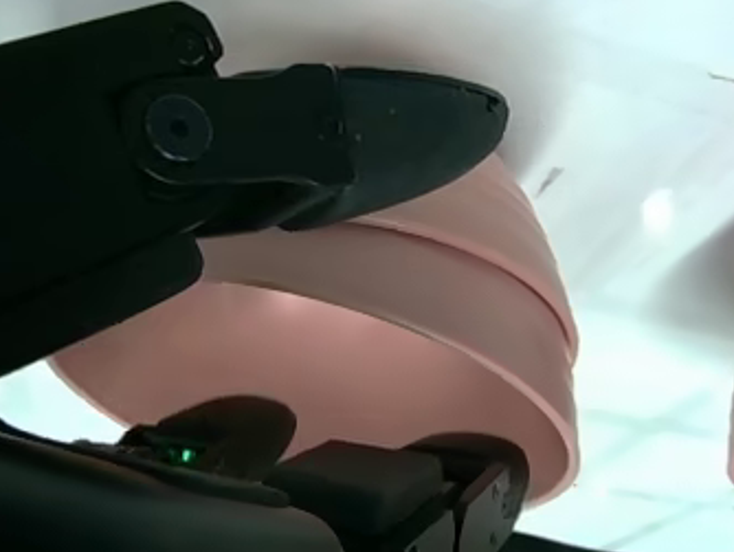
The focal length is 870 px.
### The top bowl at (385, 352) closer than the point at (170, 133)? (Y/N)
N

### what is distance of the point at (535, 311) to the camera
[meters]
approx. 0.156 m

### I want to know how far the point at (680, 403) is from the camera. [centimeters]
approx. 35.7 cm

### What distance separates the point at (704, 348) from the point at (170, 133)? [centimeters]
approx. 26.7 cm

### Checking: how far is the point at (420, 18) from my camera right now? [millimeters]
approx. 187 mm

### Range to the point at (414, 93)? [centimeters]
approx. 12.4 cm

